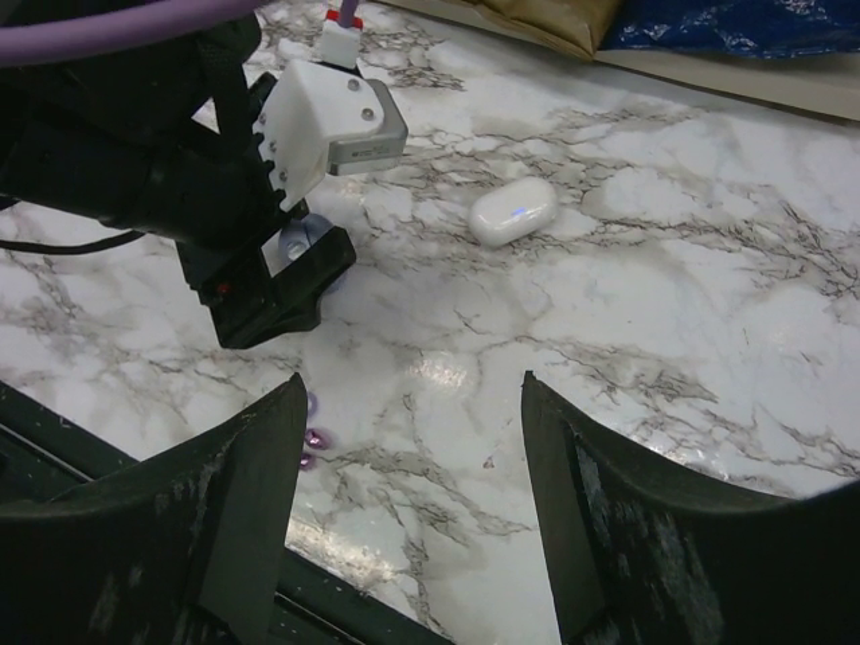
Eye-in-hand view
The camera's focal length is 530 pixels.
Based on this wrist cam shot, is the white charging case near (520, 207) left of where the TCP is now?
=> nope
How far forward must the end effector still travel before its fingertips draw even with the white charging case?
=> The white charging case is 22.4 cm ahead.
